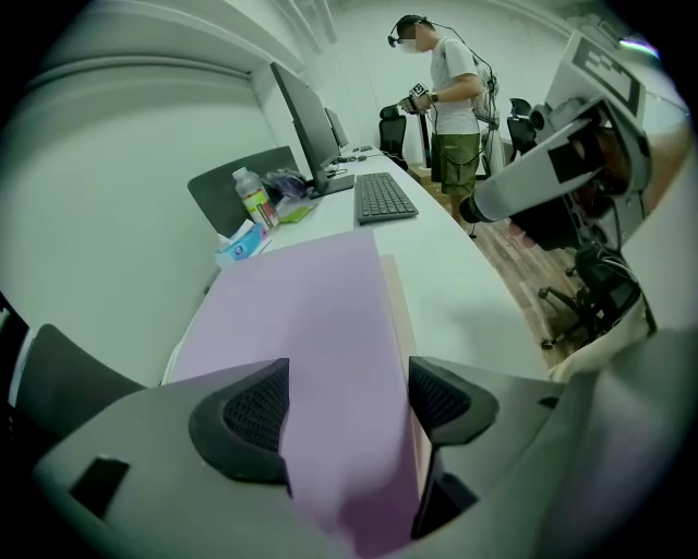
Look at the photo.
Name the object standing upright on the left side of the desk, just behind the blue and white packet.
a plastic bottle
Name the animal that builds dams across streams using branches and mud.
Beavers build dams across streams using branches and mud.
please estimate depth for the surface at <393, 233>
Estimated at 0.309 m.
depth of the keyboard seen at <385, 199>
It's roughly 0.384 m from the lens.
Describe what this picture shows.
A gripper holds a flat purple item over a white desk with computer equipment, while a person in a white T-shirt and headgear stands farther back in an office.
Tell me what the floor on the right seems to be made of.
wood or wood-look planks
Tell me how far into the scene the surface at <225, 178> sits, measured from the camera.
Looks like 0.385 m.
